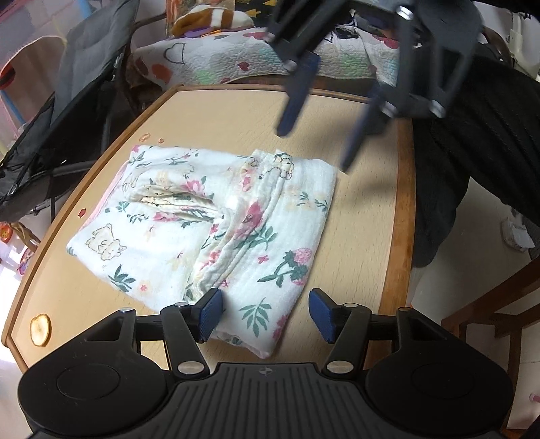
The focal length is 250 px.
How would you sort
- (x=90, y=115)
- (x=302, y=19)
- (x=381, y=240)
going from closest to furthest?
1. (x=302, y=19)
2. (x=381, y=240)
3. (x=90, y=115)

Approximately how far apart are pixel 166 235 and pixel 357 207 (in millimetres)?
155

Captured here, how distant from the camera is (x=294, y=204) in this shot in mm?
185

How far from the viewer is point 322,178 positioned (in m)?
0.20

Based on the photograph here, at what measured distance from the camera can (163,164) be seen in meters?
0.22

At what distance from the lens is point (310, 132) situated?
0.859ft

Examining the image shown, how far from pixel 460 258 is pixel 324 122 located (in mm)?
794

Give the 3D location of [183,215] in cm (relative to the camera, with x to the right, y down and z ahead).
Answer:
(-6.7, -1.5, 19.4)

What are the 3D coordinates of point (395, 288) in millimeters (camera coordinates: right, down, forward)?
(91, 38, 161)

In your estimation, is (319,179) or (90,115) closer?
(319,179)

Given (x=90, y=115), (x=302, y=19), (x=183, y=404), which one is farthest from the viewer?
(x=90, y=115)

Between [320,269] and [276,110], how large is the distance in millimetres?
218

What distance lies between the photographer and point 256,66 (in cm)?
78.0

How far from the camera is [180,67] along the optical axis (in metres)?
0.82

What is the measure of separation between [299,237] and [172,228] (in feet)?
0.32

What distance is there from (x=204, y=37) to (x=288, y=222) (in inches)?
40.17

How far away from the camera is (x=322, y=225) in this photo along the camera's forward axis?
18.5 cm

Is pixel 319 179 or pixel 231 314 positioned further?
pixel 319 179

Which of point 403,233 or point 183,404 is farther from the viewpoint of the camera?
point 403,233

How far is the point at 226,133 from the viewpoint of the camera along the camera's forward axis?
279 mm

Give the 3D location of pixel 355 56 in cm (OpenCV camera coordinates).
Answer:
(28.9, -57.7, 63.9)

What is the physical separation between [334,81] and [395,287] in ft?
2.81

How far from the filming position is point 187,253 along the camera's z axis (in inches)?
6.89
